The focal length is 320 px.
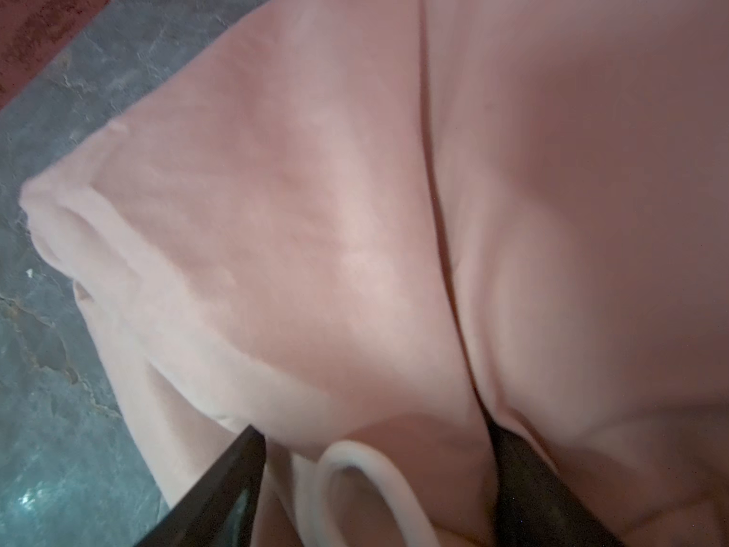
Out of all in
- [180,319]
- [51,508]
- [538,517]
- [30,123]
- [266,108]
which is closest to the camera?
[538,517]

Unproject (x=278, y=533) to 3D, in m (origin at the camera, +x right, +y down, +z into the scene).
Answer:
(-0.024, 0.068, 0.094)

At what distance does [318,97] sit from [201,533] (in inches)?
4.53

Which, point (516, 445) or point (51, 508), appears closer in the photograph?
point (516, 445)

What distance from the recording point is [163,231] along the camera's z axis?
0.094 metres

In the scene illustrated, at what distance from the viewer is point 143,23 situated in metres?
0.227

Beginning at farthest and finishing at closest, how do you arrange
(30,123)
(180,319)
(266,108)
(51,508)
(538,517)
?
(30,123), (51,508), (266,108), (180,319), (538,517)

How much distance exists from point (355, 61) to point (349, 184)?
0.045 meters

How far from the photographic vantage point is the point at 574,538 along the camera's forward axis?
58mm

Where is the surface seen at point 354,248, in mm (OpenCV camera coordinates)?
(-3, -7, 97)

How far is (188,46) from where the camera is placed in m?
0.204

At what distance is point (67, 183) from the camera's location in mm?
103

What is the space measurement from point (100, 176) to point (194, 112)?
35 millimetres

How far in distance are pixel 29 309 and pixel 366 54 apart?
21.8cm

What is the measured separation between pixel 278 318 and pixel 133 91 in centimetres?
21.1

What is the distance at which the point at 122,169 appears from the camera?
0.335ft

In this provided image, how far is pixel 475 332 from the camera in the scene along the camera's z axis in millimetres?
92

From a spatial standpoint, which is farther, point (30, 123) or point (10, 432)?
point (30, 123)

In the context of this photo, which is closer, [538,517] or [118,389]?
[538,517]

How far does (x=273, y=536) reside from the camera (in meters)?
0.093

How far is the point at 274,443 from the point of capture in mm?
95

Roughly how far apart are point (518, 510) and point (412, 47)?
0.433 feet

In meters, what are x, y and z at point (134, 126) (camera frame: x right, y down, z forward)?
(-0.078, -0.047, 0.110)
